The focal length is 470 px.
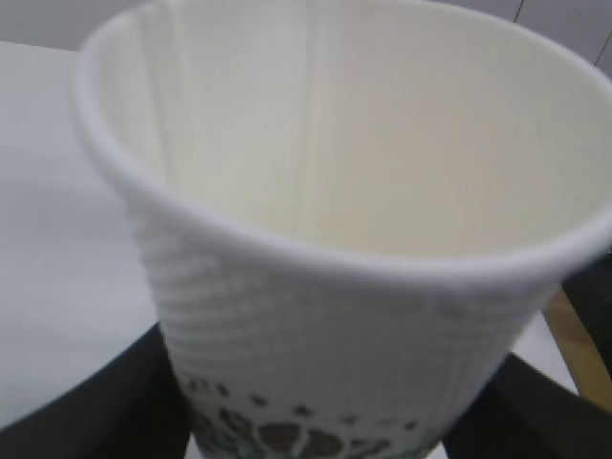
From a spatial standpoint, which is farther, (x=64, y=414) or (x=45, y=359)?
(x=45, y=359)

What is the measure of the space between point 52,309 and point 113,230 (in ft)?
0.163

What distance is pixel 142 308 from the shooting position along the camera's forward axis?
206 millimetres

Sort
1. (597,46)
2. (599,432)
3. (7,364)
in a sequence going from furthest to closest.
(597,46), (7,364), (599,432)

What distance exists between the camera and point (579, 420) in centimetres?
6.6

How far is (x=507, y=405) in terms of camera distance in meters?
0.070

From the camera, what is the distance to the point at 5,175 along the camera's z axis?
0.249 m

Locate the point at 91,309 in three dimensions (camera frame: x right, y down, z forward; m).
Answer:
(-0.093, 0.040, 0.201)

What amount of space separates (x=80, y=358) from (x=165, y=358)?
0.124 metres

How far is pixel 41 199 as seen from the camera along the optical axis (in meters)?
0.242

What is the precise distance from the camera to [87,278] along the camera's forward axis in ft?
0.697

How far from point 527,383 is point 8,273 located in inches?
8.33

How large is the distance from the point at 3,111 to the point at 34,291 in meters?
0.146

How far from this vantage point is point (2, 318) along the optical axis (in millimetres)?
190

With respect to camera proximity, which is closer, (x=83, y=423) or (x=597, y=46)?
(x=83, y=423)

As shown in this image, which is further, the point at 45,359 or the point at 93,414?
the point at 45,359

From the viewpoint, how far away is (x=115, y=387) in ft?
0.237

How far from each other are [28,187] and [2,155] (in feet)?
0.105

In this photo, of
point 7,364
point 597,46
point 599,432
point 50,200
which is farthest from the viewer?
point 597,46

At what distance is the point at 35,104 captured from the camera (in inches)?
11.78

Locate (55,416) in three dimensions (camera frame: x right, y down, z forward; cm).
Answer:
(-3.6, 2.8, 6.7)

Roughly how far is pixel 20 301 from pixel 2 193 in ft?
0.235

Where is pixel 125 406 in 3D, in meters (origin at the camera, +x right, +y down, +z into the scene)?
(-0.027, 0.028, 0.069)
